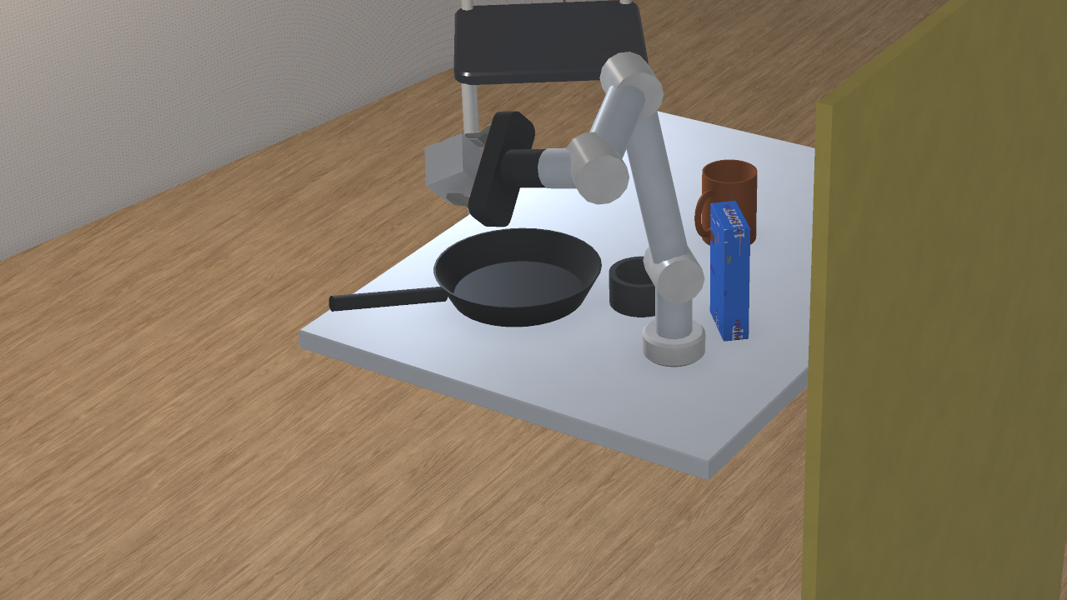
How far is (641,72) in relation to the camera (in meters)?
2.843

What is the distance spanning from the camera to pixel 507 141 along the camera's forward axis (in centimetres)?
283.2

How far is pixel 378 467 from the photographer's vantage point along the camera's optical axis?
4.524 metres

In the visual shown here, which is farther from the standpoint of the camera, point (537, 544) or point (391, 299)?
point (537, 544)

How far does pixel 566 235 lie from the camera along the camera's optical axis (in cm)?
330.7

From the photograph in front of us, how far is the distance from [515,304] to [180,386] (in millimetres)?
1777

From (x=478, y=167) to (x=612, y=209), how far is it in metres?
0.624

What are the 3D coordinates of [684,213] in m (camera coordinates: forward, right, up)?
(3.455, 0.231, 0.131)

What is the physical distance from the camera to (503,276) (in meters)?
3.289

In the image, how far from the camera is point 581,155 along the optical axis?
107.73 inches

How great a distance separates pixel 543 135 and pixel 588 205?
2407 mm

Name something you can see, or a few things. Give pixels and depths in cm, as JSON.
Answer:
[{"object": "pan", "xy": [502, 278], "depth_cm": 328.2}, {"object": "cube", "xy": [452, 166], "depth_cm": 285.7}]

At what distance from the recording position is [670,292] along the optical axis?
3.001m

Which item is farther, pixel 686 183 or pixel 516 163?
pixel 686 183

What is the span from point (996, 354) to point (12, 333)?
2.599 m

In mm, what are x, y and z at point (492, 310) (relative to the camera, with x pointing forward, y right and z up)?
(3137, -57, -14)

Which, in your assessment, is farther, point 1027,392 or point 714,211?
point 1027,392

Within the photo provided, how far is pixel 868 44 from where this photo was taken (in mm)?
6341
